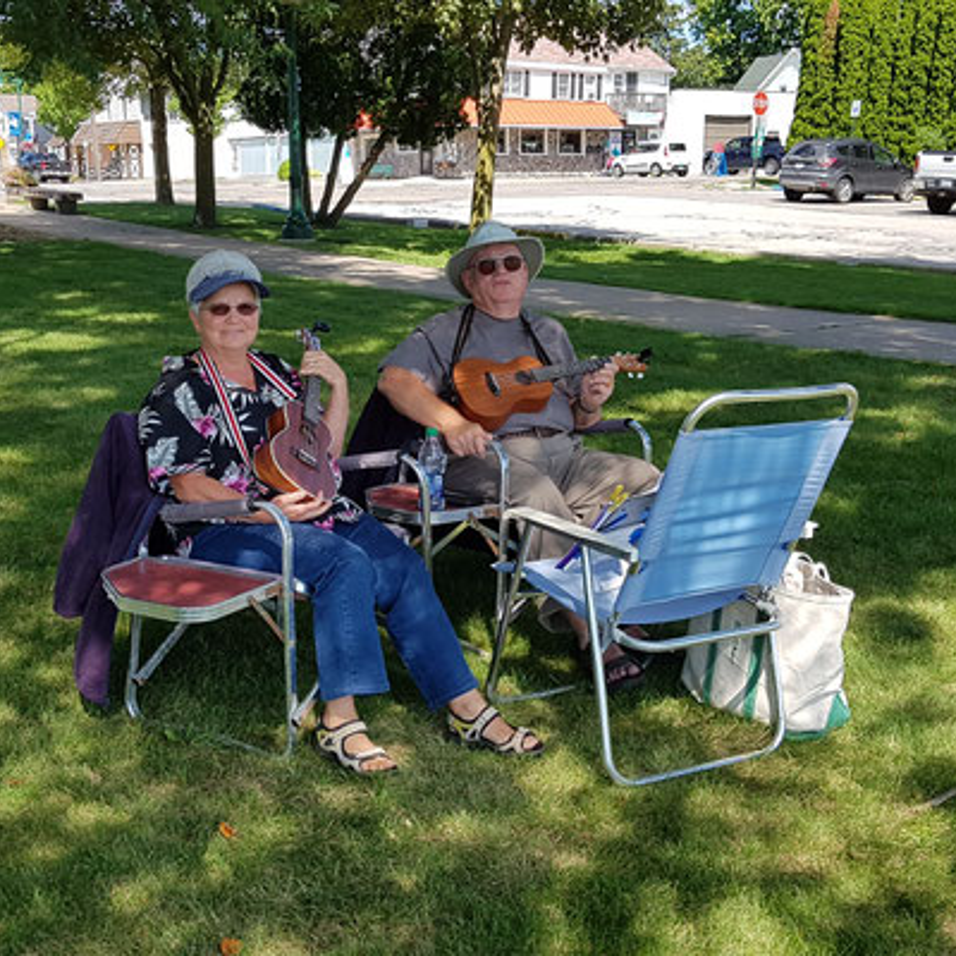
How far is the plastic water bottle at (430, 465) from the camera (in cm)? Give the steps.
Opposite edges: (428, 428), (439, 510)
True size ≈ 27.2 cm
Apparent size = √((439 − 428)² + (510 − 428)²) = 83 px
Focal length ≈ 1330 px
Distance from the camera = focal length × true size ÷ apparent size = 1330 × 27.2 ÷ 83 = 435.9 cm
